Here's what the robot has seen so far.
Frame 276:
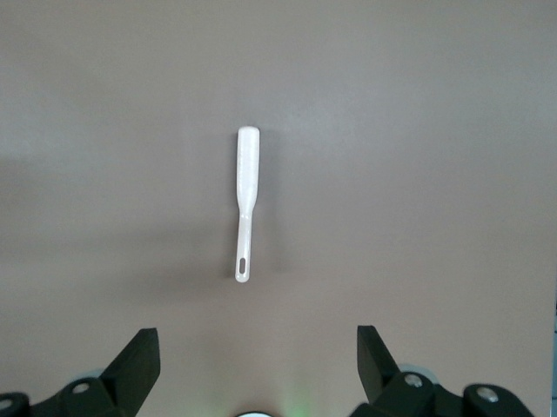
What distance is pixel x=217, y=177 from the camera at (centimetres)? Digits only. 64.8
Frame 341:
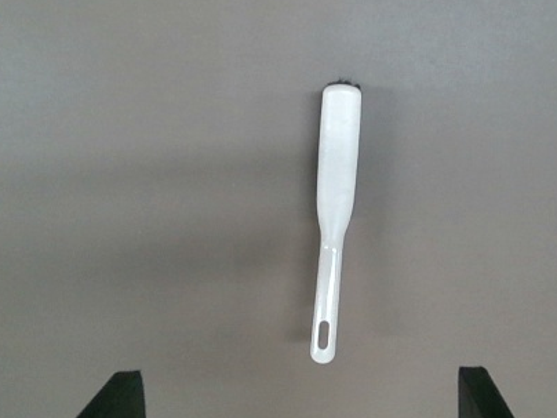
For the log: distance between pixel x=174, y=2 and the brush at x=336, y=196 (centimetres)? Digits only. 26.4
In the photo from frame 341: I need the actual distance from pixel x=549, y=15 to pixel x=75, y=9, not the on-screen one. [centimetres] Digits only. 49.5
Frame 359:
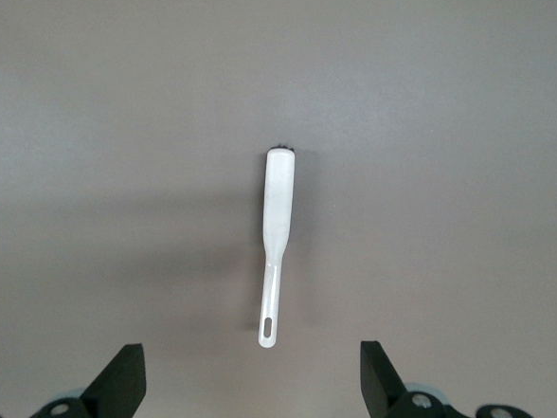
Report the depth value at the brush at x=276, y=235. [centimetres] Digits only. 51.6
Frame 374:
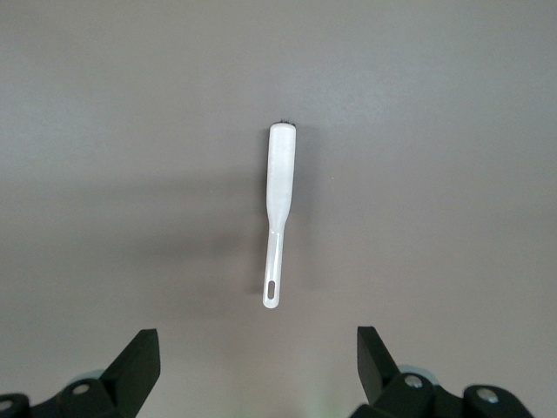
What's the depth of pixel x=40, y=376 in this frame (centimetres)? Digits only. 64.9
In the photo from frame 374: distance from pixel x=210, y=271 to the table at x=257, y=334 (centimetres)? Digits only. 14.7
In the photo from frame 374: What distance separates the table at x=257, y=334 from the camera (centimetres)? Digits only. 61.6
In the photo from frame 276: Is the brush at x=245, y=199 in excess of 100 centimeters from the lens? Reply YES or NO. NO
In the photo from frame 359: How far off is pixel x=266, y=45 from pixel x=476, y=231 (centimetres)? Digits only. 41.7
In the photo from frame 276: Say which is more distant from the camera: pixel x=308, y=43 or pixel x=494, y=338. pixel x=494, y=338
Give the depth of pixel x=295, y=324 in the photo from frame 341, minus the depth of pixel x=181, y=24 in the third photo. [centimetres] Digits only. 10.3
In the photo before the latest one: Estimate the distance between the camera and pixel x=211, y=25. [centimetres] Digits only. 51.9
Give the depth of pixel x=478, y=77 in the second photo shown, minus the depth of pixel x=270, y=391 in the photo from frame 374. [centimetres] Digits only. -11.0
